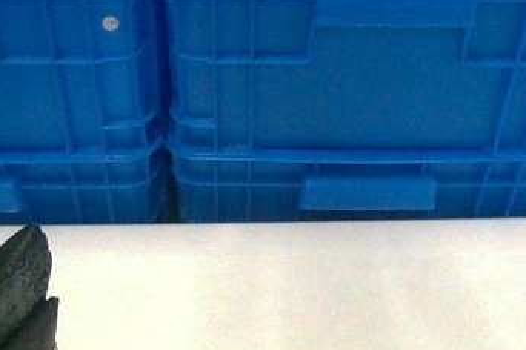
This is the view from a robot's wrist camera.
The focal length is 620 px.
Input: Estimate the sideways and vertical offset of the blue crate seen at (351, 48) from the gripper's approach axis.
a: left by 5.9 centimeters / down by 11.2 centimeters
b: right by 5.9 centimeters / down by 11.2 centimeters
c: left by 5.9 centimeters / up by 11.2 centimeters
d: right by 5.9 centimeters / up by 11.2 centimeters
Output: b
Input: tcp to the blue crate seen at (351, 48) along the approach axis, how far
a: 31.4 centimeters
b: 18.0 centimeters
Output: a
